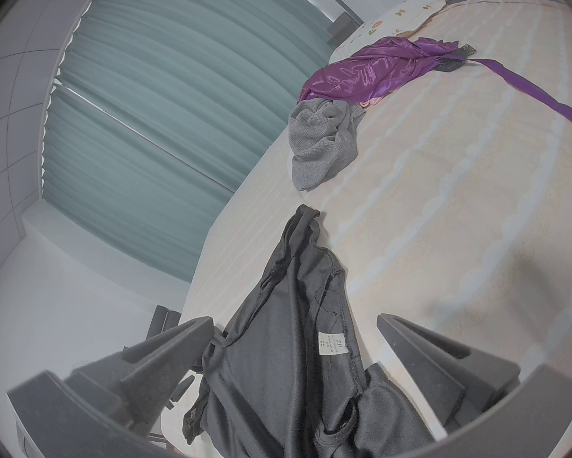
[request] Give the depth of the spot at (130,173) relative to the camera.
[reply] approximately 1.39 m
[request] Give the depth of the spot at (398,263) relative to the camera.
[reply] approximately 0.15 m
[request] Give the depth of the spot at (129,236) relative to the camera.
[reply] approximately 1.79 m
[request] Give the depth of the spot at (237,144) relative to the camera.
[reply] approximately 1.42 m
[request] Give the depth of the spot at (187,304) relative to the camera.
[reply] approximately 0.85 m
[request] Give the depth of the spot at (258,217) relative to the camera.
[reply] approximately 0.55 m
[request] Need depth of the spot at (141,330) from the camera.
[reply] approximately 1.71 m
